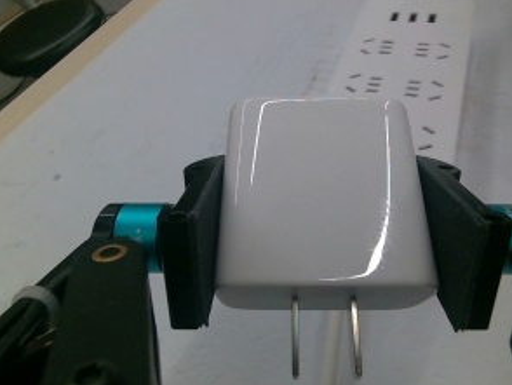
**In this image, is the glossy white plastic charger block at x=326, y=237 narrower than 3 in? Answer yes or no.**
yes

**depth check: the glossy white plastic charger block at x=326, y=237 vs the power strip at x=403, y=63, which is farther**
It would be the power strip.

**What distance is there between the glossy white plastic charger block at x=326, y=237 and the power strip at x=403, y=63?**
Roughly 0.207 m in a straight line.

